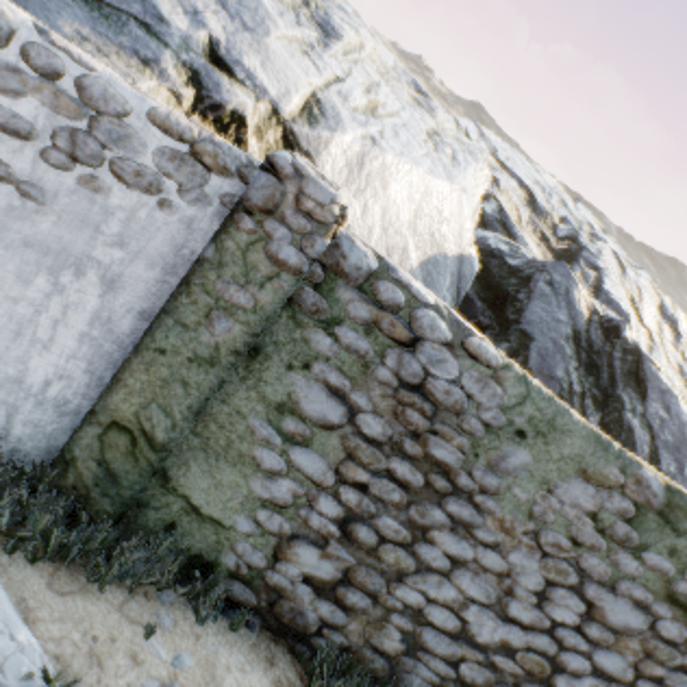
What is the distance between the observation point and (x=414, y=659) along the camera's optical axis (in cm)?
609

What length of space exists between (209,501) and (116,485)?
28.4 inches

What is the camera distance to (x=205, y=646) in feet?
17.2

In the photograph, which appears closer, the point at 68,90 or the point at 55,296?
the point at 68,90

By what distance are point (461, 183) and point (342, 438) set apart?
4.40 metres

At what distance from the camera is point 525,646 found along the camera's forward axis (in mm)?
6145

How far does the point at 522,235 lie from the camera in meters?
12.9

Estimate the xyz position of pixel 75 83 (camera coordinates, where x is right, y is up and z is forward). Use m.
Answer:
(-1.71, 1.65, 4.27)

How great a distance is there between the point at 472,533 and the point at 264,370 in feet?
7.16

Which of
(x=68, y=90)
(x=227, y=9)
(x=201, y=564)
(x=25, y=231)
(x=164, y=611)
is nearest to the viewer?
(x=68, y=90)

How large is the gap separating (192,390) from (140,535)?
1.24 meters

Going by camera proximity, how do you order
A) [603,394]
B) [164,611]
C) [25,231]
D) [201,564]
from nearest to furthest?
[25,231] < [164,611] < [201,564] < [603,394]

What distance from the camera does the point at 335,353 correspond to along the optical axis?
5202mm

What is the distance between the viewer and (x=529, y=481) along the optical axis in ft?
18.6

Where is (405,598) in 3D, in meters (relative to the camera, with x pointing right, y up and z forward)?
(0.50, -2.09, 5.90)

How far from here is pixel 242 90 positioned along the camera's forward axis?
18.9 ft

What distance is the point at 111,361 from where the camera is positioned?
16.9 feet

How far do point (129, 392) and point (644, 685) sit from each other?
16.8 ft

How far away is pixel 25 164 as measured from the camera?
173 inches

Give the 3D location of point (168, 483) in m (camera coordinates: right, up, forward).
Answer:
(-1.36, -1.07, 5.42)

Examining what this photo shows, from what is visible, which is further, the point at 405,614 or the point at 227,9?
the point at 227,9

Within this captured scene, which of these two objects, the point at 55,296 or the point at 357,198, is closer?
the point at 55,296

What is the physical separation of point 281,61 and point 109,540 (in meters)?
4.45
